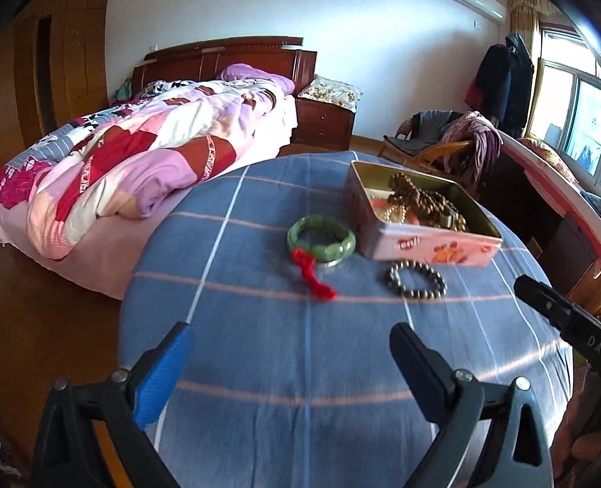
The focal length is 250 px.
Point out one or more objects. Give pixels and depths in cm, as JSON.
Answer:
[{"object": "tin", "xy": [423, 211], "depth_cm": 27.6}, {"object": "worktop", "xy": [257, 382], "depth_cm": 13.6}]

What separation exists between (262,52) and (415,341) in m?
2.42

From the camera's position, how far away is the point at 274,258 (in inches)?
8.89

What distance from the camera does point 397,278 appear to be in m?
0.22

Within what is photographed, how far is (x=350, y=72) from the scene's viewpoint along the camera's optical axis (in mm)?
1856

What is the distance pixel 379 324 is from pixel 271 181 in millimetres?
225

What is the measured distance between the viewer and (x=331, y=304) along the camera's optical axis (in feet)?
0.64

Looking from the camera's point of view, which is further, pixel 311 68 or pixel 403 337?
pixel 311 68

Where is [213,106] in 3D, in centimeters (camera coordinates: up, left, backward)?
(51.9, 31.7, -76.5)

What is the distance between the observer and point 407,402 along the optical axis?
0.13 meters

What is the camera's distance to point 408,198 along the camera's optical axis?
293mm

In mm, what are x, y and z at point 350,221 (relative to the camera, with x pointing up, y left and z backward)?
(28, -61, -288)

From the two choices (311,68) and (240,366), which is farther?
(311,68)

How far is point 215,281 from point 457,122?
132.7cm

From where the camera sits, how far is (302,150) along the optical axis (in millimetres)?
1990

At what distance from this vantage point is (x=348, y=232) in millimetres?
238

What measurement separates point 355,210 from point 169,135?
2.273ft

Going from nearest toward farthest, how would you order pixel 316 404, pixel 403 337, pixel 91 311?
pixel 403 337, pixel 316 404, pixel 91 311
